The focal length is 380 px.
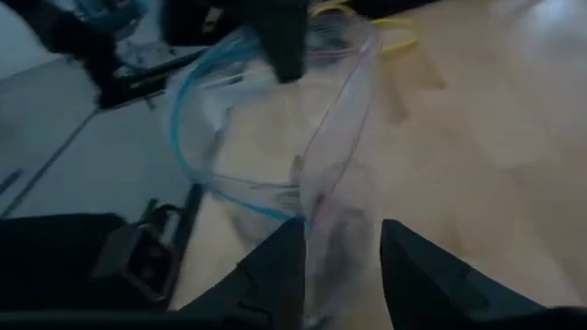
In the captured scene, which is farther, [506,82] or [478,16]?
[478,16]

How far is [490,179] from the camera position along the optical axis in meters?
0.26

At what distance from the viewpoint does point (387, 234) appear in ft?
0.30

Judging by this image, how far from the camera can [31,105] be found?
373.1cm

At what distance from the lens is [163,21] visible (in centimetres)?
24.8

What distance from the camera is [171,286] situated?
11.02 inches

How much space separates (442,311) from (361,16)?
0.58m

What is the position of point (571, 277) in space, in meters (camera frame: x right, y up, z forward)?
(0.145, -0.059, 0.192)

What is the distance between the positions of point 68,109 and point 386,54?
3453 millimetres

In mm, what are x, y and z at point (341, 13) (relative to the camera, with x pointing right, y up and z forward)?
(72, 228, 572)

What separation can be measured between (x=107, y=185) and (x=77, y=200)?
167 mm

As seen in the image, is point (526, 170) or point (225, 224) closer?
point (526, 170)

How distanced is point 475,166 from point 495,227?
59 mm

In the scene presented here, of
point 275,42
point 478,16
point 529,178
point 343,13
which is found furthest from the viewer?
point 343,13

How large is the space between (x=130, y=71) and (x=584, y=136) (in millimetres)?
654

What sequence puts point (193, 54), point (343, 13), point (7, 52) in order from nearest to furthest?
point (343, 13)
point (193, 54)
point (7, 52)

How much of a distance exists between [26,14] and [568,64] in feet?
2.32

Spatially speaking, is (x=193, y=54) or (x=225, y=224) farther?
(x=193, y=54)

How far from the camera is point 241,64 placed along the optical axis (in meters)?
0.19

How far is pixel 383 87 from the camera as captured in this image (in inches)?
16.12

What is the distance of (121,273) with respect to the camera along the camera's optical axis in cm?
24.1

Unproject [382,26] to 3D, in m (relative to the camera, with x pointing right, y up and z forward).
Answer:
(0.126, 0.197, 0.538)

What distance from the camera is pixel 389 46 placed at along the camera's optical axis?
0.48 metres
